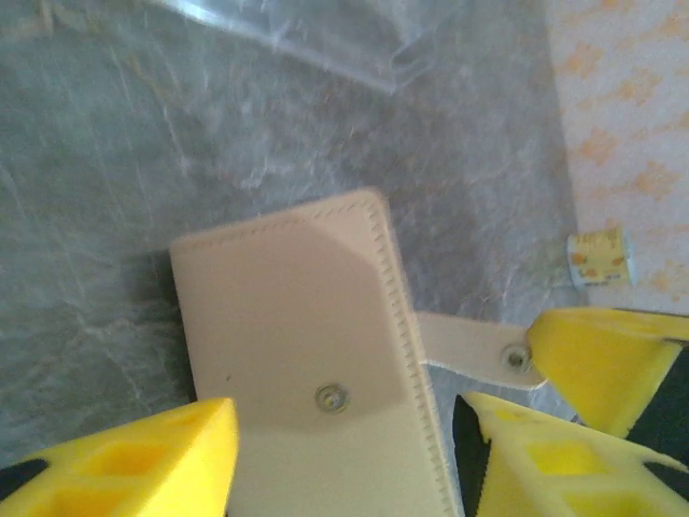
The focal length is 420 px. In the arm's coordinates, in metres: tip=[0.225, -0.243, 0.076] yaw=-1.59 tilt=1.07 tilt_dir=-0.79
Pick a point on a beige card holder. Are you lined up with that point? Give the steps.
Beige card holder: pixel (303, 331)
Going straight down, the gripper lands at: (247, 407)
Offset right in the image ≈ 0.008 m
Offset up in the image ≈ 0.020 m
Image right, in the arm's axes = (cos(yaw), sin(yaw)) = (cos(-1.59), sin(-1.59)) = (-0.019, -1.000)
Image up, in the arm's axes = (-sin(yaw), cos(yaw)) = (1.000, -0.019)
Move = offset right × image right + offset up × image up = 0.008 × (-0.019, -1.000) + 0.020 × (1.000, -0.019) = (0.020, -0.008) m
Goal = tip + move = (0.225, -0.243) + (0.020, -0.008) = (0.245, -0.251) m
Length of the move = √(0.020² + (-0.008)²) = 0.022 m
Lined up (within 0.02 m)? 0.022 ≥ 0.02, so no
